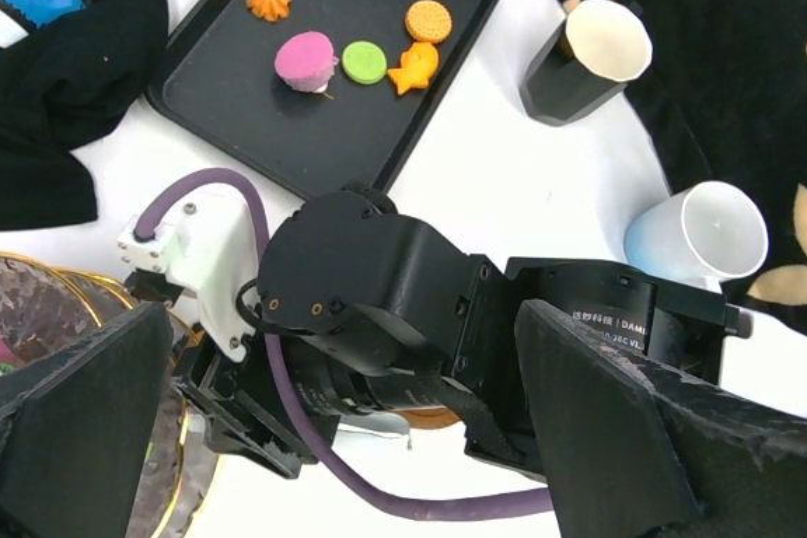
Query: Left or right of the gripper: the dark tray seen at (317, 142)?
Result: left
Query: If the gripper moves 90 centimeters in the direction it points, is it still short of the pink pastry seen at (304, 59), or not?
Result: No
Query: How far must I push the gripper forward so the fingertips line up with the dark tray in centimetres? Just the number.
Result: 34.6
